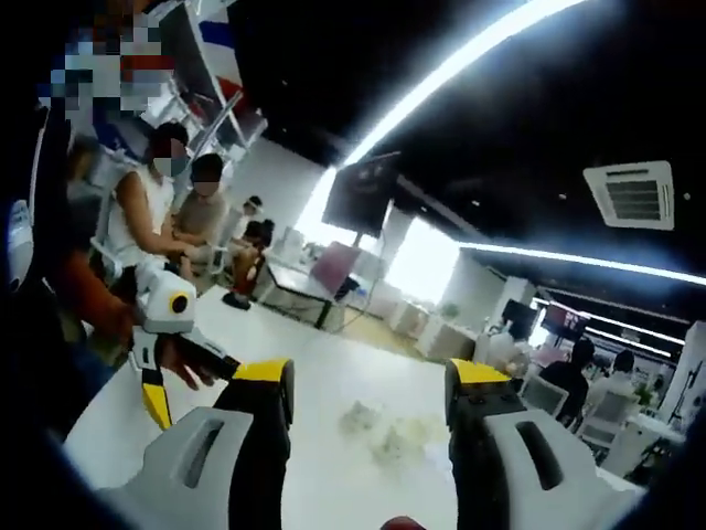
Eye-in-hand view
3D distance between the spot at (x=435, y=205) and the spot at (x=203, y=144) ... 413.4 centimetres
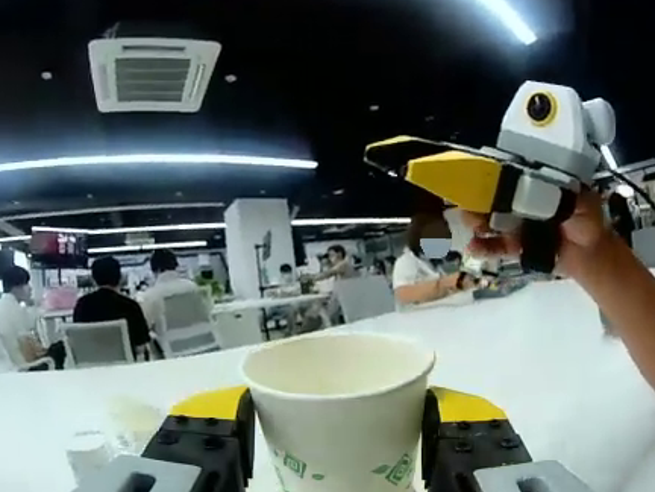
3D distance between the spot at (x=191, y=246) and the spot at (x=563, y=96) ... 597.5 centimetres
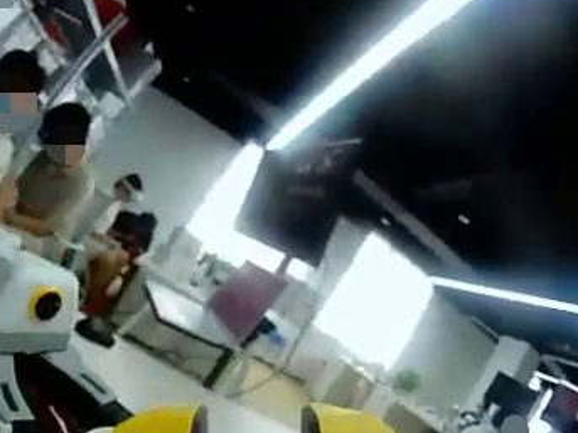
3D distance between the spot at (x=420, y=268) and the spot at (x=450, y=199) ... 252.0 centimetres
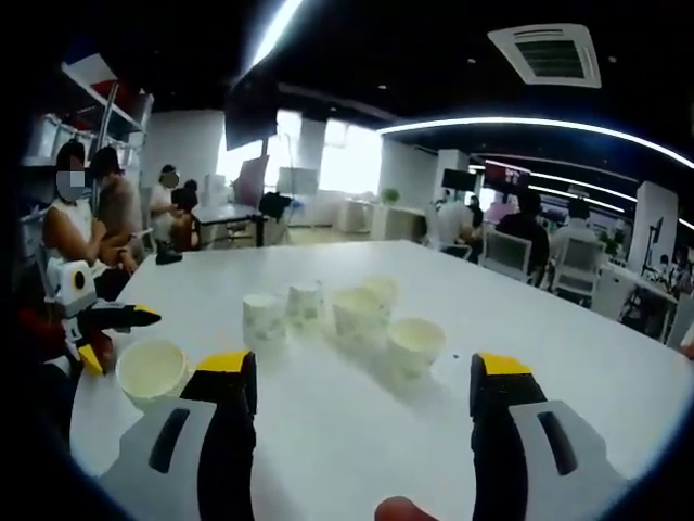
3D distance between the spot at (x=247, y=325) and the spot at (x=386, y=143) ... 625.8 centimetres
